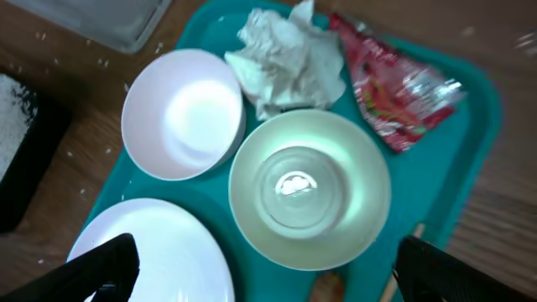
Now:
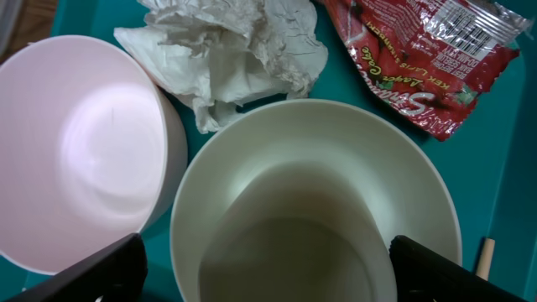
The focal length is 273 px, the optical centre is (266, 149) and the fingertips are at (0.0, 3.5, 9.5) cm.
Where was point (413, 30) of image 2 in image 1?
[398, 85]
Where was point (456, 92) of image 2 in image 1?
[415, 127]
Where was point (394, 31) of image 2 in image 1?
[387, 83]
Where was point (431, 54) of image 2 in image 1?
[407, 102]
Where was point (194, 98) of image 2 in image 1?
[258, 98]
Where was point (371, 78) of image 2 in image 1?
[366, 108]
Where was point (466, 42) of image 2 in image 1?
[429, 99]
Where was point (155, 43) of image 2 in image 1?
[246, 65]
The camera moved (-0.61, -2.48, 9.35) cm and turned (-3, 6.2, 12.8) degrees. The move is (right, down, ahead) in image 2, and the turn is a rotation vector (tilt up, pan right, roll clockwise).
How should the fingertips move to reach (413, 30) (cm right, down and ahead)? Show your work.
Match in image 1: (398, 85)
Lens distortion: small
With the camera's turn undone = (398, 85) rotated by (3, -6.2, -12.8) degrees = (347, 49)
Parallax in x = 347 - 413 = -66 px
Pixels from centre = 347 - 266 = 81 px
Depth = (focal length * move right - pixels from centre * move ahead) / parallax = (273 * (-0.61) - 81 * 9.35) / (-66) = (-166.53 - 757.35) / (-66) = -923.88 / (-66) = 14.0 cm
Right of the camera = (x - centre x) * depth / focal length = (413 - 266) * 14.0 / 273 = 7.5 cm
Down from the camera = (y - centre y) * depth / focal length = (30 - 149) * 14.0 / 273 = -6.1 cm
From the fingertips = (right, down, depth) - fingertips = (7.5, -6.1, 14.0) - (0.0, 3.5, 9.5) = (7.5, -9.6, 4.5) cm
Would closing now pinch that exact spot? no
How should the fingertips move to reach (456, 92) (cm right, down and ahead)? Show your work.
Match in image 1: (415, 127)
Lens distortion: small
With the camera's turn undone = (415, 127) rotated by (3, -6.2, -12.8) degrees = (370, 86)
Parallax in x = 370 - 456 = -86 px
Pixels from centre = 370 - 266 = 104 px
Depth = (focal length * move right - pixels from centre * move ahead) / parallax = (273 * (-0.61) - 104 * 9.35) / (-86) = (-166.53 - 972.4) / (-86) = -1138.93 / (-86) = 13.2 cm
Right of the camera = (x - centre x) * depth / focal length = (456 - 266) * 13.2 / 273 = 9.2 cm
Down from the camera = (y - centre y) * depth / focal length = (92 - 149) * 13.2 / 273 = -2.8 cm
From the fingertips = (right, down, depth) - fingertips = (9.2, -2.8, 13.2) - (0.0, 3.5, 9.5) = (9.2, -6.3, 3.7) cm
Would closing now pinch that exact spot? no
